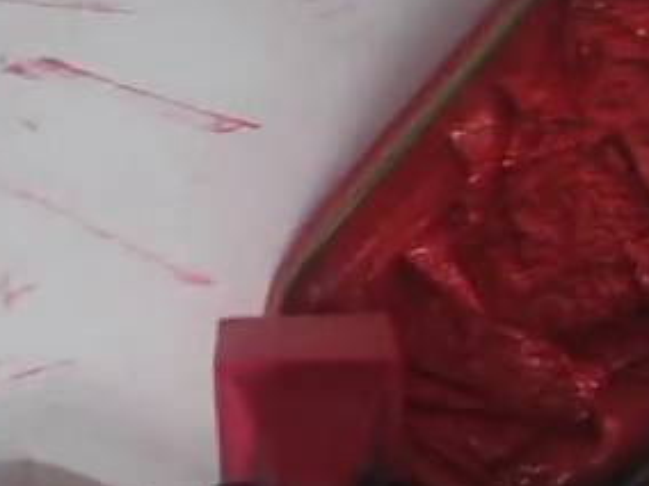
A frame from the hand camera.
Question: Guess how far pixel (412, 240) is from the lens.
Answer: 21.1 centimeters

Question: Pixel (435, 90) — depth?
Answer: 20.4 centimeters

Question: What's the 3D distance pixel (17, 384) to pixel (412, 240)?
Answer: 8.1 centimeters

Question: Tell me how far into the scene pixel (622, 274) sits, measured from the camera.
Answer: 22.3 centimeters

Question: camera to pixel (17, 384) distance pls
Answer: 21.7 centimeters

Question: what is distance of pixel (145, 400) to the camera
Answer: 22.1 centimeters

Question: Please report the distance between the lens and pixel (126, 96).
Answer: 20.9 centimeters

